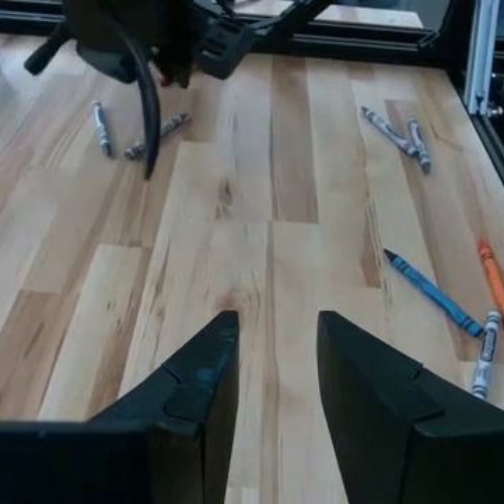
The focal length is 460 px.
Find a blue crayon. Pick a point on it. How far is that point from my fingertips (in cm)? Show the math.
Where the fingertips would meet: pixel (283, 335), depth ≈ 11.0 cm
Blue crayon: pixel (457, 314), depth ≈ 32.4 cm
Ahead = object depth - fingertip depth = 32.4 - 11.0 = 21.4 cm
Right of the fingertips ≈ 14.5 cm
Down from the fingertips ≈ 2.3 cm
Straight-line distance = sqrt(ahead^2 + right^2 + down^2) = sqrt(21.4^2 + 14.5^2 + 2.3^2) = 26.0 cm
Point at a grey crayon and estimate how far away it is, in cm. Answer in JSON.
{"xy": [136, 151], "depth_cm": 42.8}
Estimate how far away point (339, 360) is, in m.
0.09
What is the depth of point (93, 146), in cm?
43.9
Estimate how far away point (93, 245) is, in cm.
35.6
